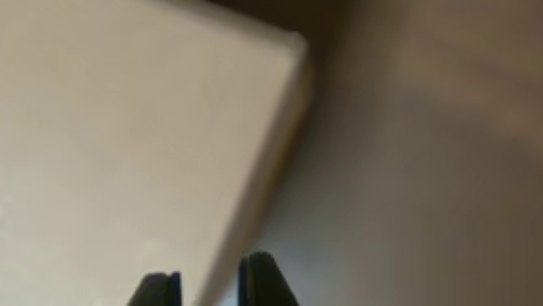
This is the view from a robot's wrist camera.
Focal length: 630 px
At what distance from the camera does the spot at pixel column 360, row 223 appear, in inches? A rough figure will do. 13 inches.
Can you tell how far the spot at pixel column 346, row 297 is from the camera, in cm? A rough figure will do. 32 centimeters.
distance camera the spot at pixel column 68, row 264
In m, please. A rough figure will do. 0.23 meters.
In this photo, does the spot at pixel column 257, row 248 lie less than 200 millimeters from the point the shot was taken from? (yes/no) No.
